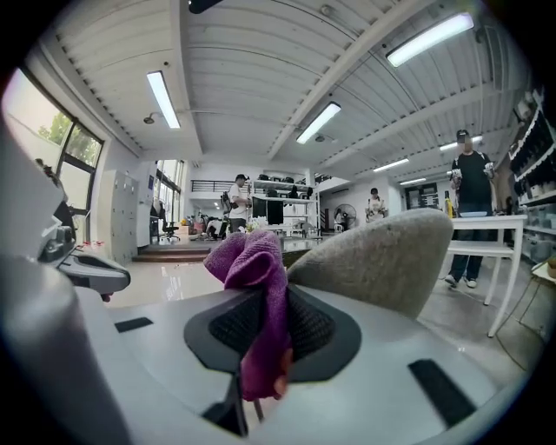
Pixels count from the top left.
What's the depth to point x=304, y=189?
3.79 metres from the camera.

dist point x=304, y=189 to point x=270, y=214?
Close to 1.77 metres.

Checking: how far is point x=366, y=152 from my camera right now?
Somewhere near 3.30 metres.

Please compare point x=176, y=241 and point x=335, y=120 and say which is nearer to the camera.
Point x=335, y=120 is nearer.

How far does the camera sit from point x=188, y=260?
About 2.46 metres from the camera.

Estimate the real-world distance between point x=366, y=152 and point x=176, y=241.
It's about 6.72 metres.

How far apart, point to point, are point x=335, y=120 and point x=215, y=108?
Around 2.39 metres, point to point.

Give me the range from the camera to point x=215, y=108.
Around 1.86 metres.

